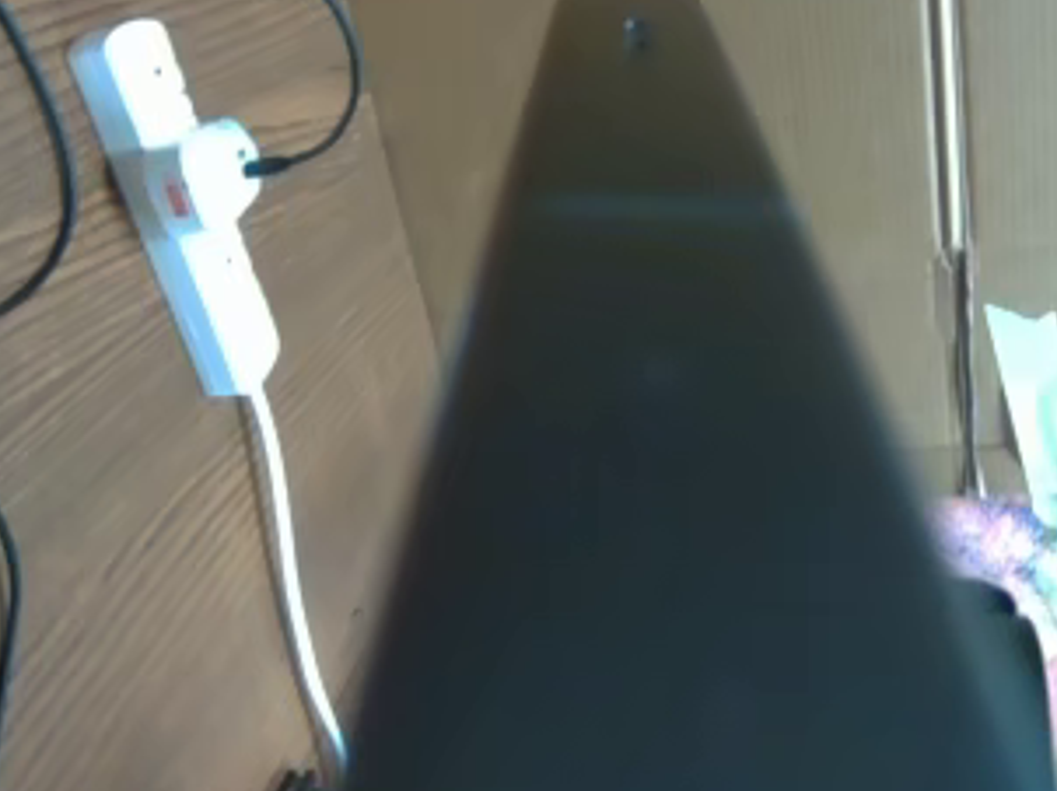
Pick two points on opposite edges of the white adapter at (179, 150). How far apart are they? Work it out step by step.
True size ≈ 20.6 cm
Opposite edges: (126, 24), (272, 369)
Apparent size = √((272 - 126)² + (369 - 24)²) = 375 px
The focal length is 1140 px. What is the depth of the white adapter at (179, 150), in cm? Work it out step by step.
Depth = focal length · true size / apparent size = 1140 · 20.6 / 375 = 62.6 cm
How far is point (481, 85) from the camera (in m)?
0.902
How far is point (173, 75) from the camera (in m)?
0.601
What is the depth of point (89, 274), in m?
0.561
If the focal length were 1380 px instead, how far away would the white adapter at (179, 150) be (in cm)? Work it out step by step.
Depth = focal length · true size / apparent size = 1380 · 20.6 / 375 = 75.8 cm
